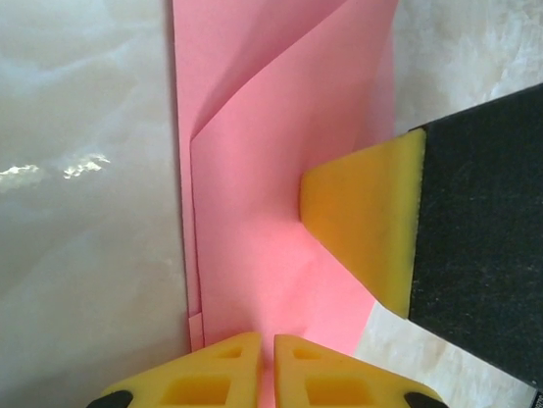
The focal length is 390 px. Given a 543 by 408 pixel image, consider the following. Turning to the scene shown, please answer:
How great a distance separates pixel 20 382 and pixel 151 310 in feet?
0.08

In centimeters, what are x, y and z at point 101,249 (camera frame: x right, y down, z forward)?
(-3.2, 0.9, 7.3)

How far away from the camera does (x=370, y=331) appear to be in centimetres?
14.3

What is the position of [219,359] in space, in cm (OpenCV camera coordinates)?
(-1.0, 3.1, 7.6)

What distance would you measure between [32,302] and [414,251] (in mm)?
65

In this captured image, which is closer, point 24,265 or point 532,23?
point 24,265

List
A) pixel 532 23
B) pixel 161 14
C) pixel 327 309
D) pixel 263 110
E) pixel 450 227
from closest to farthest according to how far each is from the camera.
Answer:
pixel 450 227 → pixel 161 14 → pixel 263 110 → pixel 327 309 → pixel 532 23

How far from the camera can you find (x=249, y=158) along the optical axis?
97mm

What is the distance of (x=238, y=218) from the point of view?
0.10m

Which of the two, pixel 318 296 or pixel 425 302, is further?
pixel 318 296

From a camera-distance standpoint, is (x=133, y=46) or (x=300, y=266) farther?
(x=300, y=266)

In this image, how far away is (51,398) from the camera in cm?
6.7

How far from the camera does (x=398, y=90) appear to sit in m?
0.15

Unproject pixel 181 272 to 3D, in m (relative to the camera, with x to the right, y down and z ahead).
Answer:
(-0.020, 0.015, 0.085)

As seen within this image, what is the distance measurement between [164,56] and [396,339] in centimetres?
13.8

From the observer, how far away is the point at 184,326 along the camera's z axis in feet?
0.28

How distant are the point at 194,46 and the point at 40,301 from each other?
5.9cm

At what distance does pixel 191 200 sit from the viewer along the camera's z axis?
8.6 centimetres

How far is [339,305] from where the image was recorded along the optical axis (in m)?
0.13

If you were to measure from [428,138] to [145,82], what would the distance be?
0.05 m

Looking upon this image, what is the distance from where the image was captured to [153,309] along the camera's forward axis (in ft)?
0.27

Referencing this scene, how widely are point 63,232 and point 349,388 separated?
0.06m

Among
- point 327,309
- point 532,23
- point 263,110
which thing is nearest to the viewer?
point 263,110
